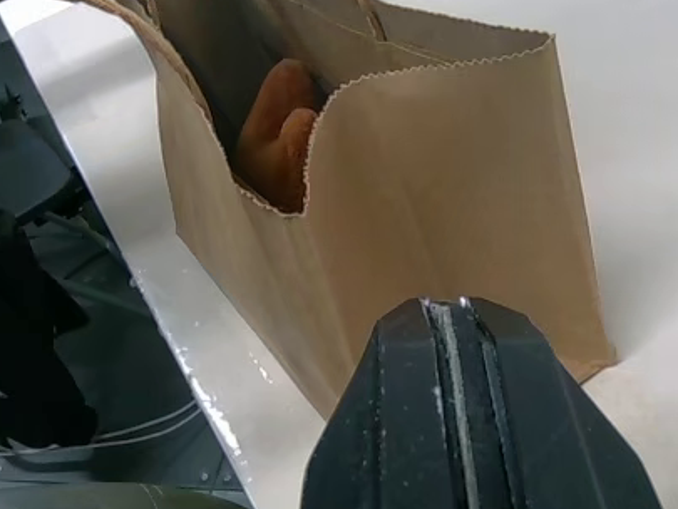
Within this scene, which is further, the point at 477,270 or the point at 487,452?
the point at 477,270

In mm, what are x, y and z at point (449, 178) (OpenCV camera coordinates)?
(29, -20, 170)

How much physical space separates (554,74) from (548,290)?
2.79 inches

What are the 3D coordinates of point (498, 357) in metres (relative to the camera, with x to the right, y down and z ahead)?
(0.017, 0.011, 0.071)

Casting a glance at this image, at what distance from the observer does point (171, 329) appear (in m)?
0.312

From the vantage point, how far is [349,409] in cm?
6.9

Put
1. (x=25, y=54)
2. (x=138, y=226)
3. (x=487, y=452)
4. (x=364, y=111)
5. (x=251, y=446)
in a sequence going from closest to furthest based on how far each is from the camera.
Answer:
(x=487, y=452) → (x=364, y=111) → (x=251, y=446) → (x=138, y=226) → (x=25, y=54)

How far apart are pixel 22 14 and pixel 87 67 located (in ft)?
0.643

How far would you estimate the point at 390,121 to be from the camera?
0.158 meters

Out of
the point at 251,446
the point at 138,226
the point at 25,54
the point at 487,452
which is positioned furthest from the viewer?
the point at 25,54

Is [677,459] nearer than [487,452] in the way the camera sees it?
No

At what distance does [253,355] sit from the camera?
0.288m

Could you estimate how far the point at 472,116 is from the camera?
162mm

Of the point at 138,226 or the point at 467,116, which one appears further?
the point at 138,226

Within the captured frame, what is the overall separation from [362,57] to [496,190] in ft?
0.270

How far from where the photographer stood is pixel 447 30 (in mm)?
179

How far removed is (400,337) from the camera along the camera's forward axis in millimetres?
75

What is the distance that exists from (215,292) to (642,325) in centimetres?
19.2

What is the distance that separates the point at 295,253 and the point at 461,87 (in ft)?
0.198

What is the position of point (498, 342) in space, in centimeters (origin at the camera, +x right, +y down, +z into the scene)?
(1.8, 1.0, 7.3)

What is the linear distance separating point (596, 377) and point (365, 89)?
14.2cm

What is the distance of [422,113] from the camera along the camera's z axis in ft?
0.522

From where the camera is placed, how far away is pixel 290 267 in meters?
0.196
